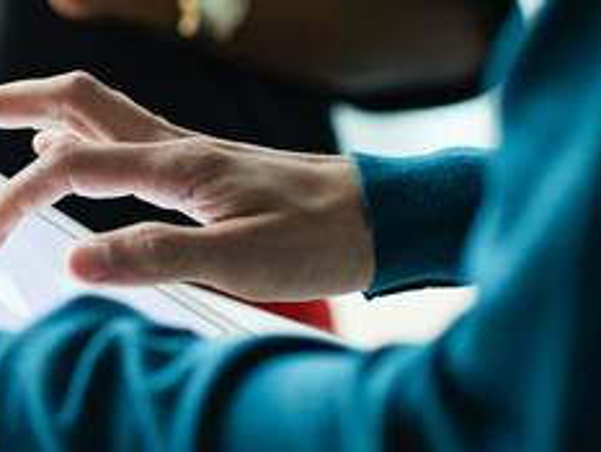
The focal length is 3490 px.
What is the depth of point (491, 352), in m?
0.860
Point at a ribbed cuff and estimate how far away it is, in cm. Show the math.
Pixel: (421, 215)
Edges: (401, 290), (437, 153)
Apparent span = sqrt((437 - 401)**2 + (290 - 153)**2) = 142 px
Real span ~ 4.7 cm
Distance = focal length * real span / apparent span = 3490 * 4.7 / 142 = 115.5 cm
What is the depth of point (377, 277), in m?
1.159
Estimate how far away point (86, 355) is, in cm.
92.7
